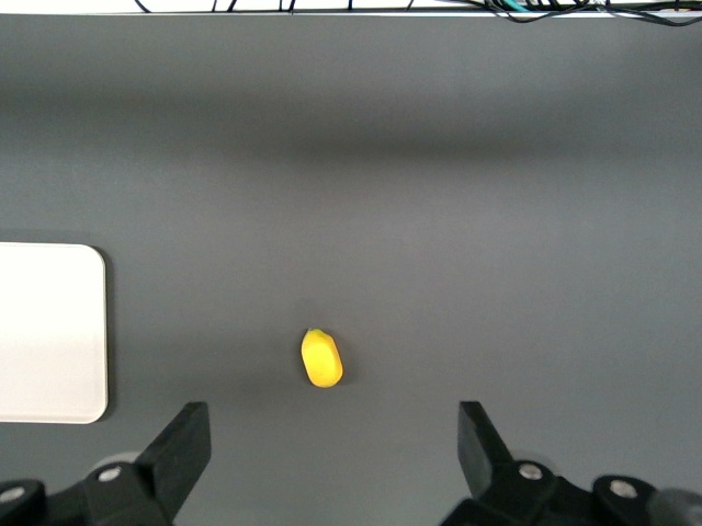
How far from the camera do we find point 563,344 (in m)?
0.608

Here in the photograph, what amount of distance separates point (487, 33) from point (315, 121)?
25.7cm

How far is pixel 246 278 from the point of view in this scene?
0.599 metres

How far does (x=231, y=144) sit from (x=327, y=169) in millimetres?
133

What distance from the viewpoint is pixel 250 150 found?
588 millimetres

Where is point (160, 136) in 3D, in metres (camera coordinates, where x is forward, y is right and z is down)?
(0.589, -0.265, -0.166)

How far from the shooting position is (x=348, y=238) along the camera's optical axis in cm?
59.6

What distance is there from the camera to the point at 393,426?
61.5 centimetres

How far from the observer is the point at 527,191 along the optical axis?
1.947ft

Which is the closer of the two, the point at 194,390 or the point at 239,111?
the point at 239,111

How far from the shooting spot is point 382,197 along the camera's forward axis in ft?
1.946

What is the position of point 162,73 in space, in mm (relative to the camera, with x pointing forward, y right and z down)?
(585, -260, -249)

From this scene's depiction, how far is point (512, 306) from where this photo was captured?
0.603m

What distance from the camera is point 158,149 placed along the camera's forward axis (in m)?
0.589

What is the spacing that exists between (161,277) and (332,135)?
30.5 centimetres

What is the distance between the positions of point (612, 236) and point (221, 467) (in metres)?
0.642

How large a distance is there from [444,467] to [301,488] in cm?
20.8

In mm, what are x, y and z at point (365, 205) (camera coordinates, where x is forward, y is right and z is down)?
(594, 11, -74)

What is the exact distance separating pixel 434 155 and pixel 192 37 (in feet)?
1.178
